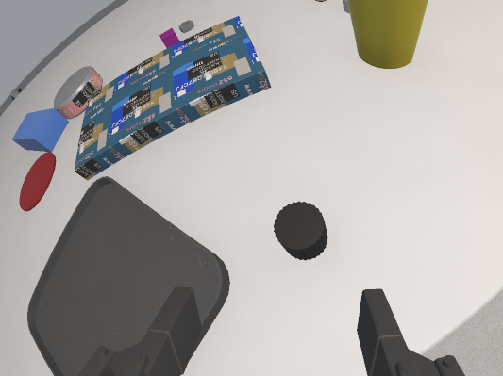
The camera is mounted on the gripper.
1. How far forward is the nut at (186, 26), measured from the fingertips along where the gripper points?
Close to 29.9 cm.
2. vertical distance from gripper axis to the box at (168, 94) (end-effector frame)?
A correction of 11.4 cm up.
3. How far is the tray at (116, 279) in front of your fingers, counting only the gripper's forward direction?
The tray at (116, 279) is 7.3 cm ahead.
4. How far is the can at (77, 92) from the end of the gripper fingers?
Something like 40.4 cm.
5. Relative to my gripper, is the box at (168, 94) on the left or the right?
left
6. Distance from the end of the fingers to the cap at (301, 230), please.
That's about 5.7 cm.
